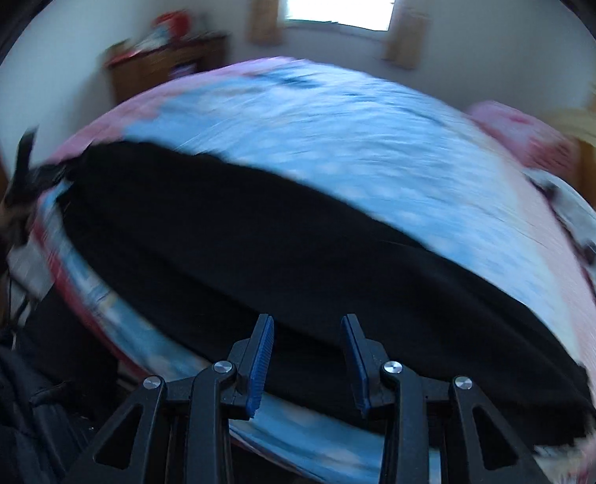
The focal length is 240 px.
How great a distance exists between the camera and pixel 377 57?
1618 mm

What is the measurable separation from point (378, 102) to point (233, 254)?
74.4cm

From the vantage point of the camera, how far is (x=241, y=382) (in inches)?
2.79

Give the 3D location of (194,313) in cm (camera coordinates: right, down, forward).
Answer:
(-9.5, 6.4, 20.0)

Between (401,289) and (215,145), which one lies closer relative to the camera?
(401,289)

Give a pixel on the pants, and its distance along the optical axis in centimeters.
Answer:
(287, 258), 23.6 centimeters

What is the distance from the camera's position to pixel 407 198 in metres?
0.337

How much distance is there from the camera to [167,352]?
0.181 metres

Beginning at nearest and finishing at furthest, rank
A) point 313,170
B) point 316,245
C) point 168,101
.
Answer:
point 316,245 < point 313,170 < point 168,101

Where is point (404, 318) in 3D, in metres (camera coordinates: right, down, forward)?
(0.096, 0.068, 0.195)

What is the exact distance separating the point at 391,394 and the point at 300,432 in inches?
5.08

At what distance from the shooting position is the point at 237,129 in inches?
17.57

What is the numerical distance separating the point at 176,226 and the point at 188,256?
1.93 inches

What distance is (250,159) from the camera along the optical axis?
369 millimetres

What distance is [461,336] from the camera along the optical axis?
0.602ft

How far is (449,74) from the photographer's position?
4.664ft

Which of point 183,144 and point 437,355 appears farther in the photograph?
point 183,144

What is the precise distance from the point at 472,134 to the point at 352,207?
31.06 inches
